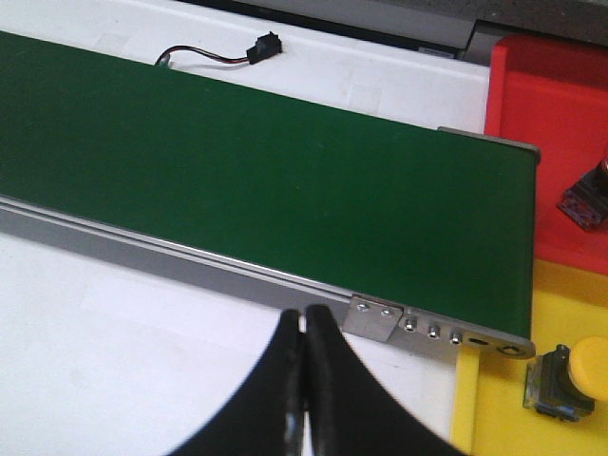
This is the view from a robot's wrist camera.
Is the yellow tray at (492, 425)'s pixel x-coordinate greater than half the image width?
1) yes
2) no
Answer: 1)
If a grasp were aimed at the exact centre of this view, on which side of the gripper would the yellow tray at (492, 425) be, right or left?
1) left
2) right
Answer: 2)
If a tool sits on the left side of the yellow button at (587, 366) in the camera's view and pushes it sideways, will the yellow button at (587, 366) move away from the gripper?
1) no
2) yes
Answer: 2)
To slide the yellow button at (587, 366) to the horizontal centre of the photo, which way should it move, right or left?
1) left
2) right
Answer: 1)
